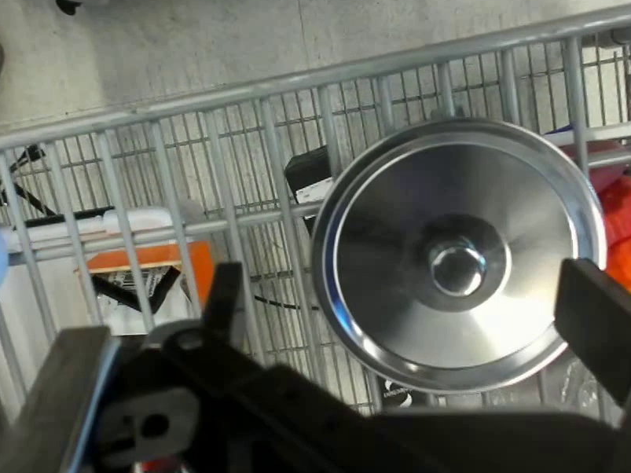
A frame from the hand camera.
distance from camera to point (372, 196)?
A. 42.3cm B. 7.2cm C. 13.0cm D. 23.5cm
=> D. 23.5cm
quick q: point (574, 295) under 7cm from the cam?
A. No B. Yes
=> A. No
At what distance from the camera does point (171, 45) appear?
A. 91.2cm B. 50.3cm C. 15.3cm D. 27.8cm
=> A. 91.2cm
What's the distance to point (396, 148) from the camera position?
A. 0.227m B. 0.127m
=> A. 0.227m
